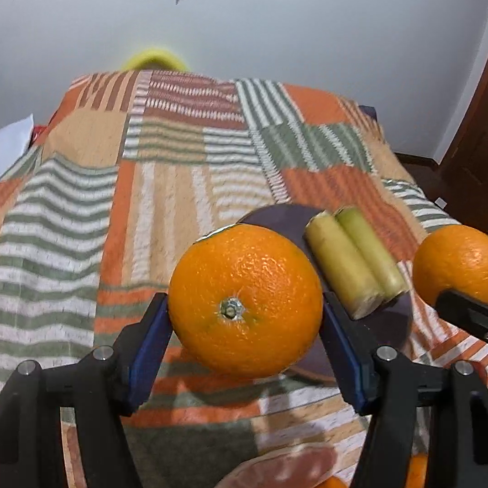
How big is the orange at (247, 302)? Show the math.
Physical span ≈ 5.9 cm
Edges: (187, 250), (305, 353)
Span in the image = sqrt((305 - 187)^2 + (353 - 250)^2) = 157 px
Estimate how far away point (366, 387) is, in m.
0.064
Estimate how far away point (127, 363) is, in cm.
7.1
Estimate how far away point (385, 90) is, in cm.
140.4
